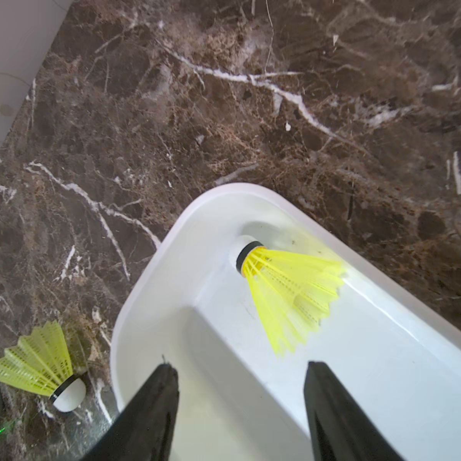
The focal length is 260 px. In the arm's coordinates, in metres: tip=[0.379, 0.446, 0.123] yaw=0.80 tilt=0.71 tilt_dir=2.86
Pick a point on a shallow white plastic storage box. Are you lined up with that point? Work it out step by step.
Shallow white plastic storage box: at (433, 379)
Spot straight below the gripper: (293, 326)
Gap right in the picture ≈ 0.082 m
Gap up in the picture ≈ -0.025 m
Picture right, in the arm's axes = (cos(yaw), sin(yaw)) = (cos(0.80), sin(0.80)) = (0.697, 0.717)
Picture up, in the arm's axes = (-sin(yaw), cos(yaw)) = (-0.717, 0.697)
Move = gap right * picture right + gap up * picture up = 0.082 * (0.697, 0.717) + (-0.025) * (-0.717, 0.697) = (0.075, 0.041) m
New position = tip + move = (0.379, 0.446) + (0.075, 0.041) = (0.454, 0.487) m
Length of the move = sqrt(0.075^2 + 0.041^2) = 0.085 m
Lined up (within 0.02 m)? 0.085 >= 0.02, so no
